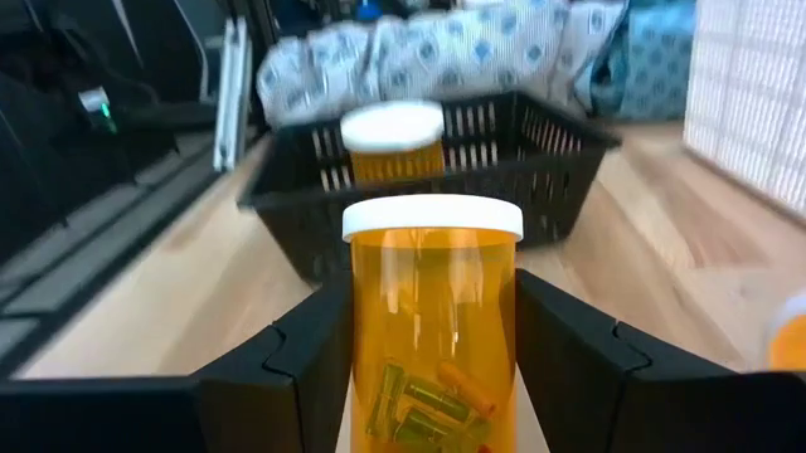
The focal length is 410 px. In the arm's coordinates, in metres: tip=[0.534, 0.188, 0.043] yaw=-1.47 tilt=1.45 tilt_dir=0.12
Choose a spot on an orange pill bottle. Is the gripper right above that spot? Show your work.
Orange pill bottle: pixel (432, 330)
Where the gripper would land: (459, 414)
Error right in the image ≈ -0.002 m
Error up in the image ≈ -0.024 m, ignoring height (the point only appears above the landing spot because of the viewpoint)
Image right, in the arm's axes = (cos(yaw), sin(yaw)) = (cos(-1.47), sin(-1.47)) = (0.101, -0.995)
Image up, in the arm's axes = (-sin(yaw), cos(yaw)) = (0.995, 0.101)
Move = error right * image right + error up * image up = -0.002 * (0.101, -0.995) + (-0.024) * (0.995, 0.101) = (-0.024, 0.000) m
Goal = tip + move = (0.534, 0.188) + (-0.024, 0.000) = (0.510, 0.188) m
Distance to move = sqrt((-0.024)^2 + 0.000^2) = 0.024 m
Lined up (within 0.02 m)? 0.024 >= 0.02, so no
